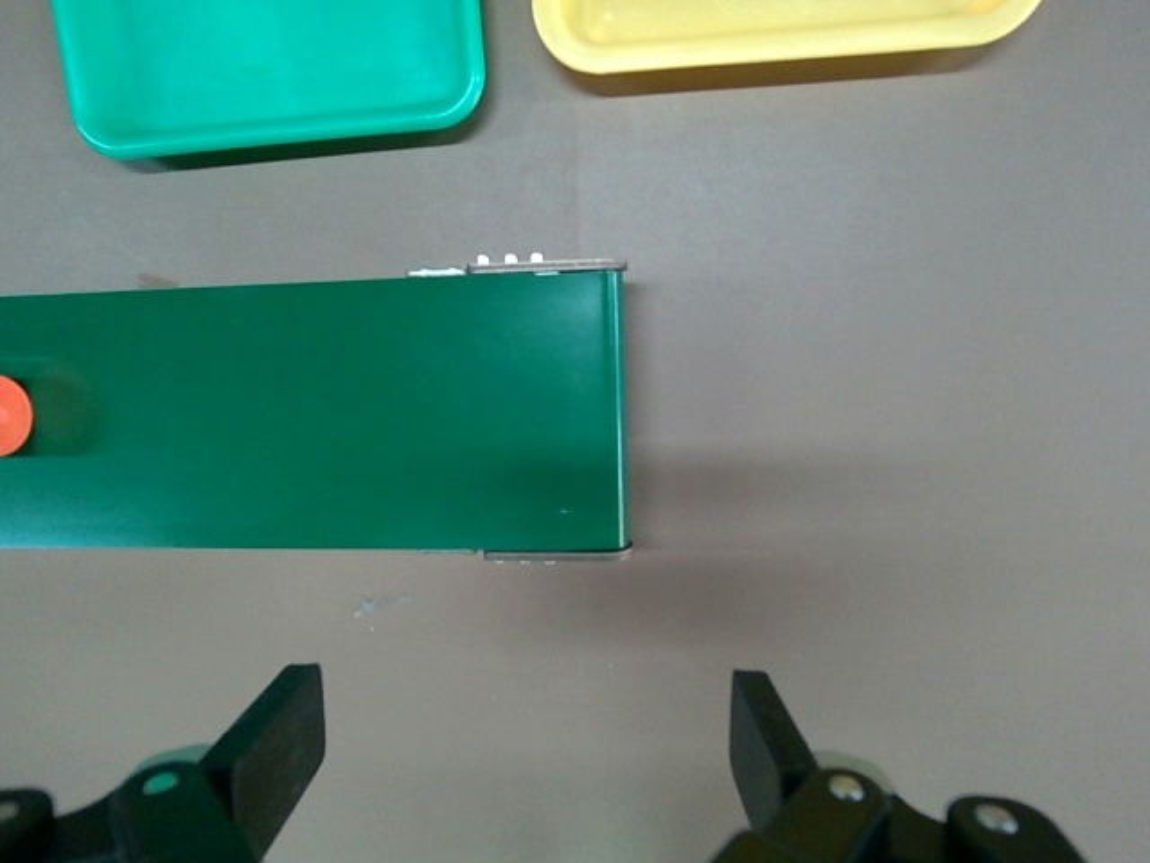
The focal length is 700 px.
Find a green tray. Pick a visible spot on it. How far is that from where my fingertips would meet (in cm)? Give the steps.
Where the fingertips would meet: pixel (533, 687), depth: about 16.4 cm
Green tray: pixel (166, 76), depth: about 42.7 cm
Ahead = object depth - fingertip depth = 42.7 - 16.4 = 26.3 cm
Right of the fingertips: about -24.6 cm
Down from the fingertips: about -28.2 cm
Distance = sqrt(ahead^2 + right^2 + down^2) = sqrt(26.3^2 + (-24.6)^2 + (-28.2)^2) = 45.7 cm
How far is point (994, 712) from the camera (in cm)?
44.6
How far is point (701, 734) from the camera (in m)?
0.470
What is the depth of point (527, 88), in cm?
40.8
